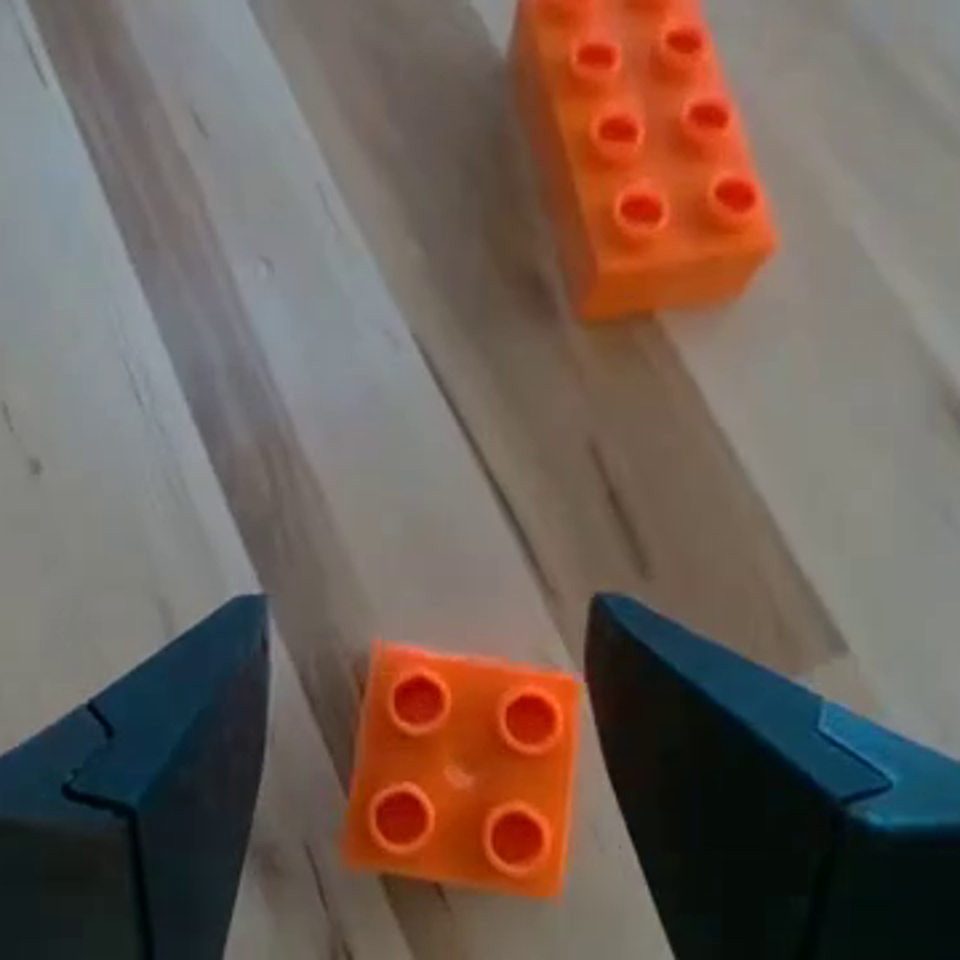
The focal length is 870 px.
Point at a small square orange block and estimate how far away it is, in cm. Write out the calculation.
Position in the image: (460, 764)
Opposite edges: (451, 883), (479, 658)
Size in pixels = sqrt((479 - 451)^2 + (883 - 658)^2) = 227 px
Actual size: about 3.1 cm
Distance = focal length * actual size / size in pixels = 870 * 3.1 / 227 = 11.9 cm
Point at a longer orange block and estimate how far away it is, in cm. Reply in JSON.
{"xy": [638, 140], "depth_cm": 14.8}
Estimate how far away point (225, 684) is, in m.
0.080
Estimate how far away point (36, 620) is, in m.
0.151
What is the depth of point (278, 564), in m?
0.153
